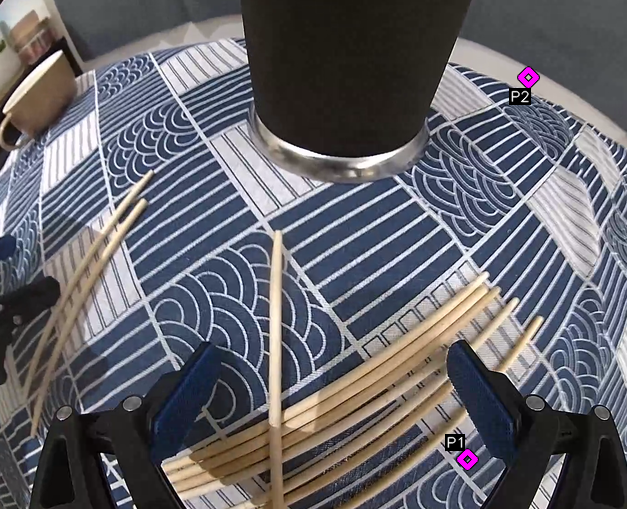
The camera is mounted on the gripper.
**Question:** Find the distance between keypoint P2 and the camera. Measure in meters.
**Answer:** 0.219 meters

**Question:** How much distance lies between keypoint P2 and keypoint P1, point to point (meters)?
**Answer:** 0.395 meters

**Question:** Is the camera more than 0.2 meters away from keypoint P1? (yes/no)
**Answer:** no

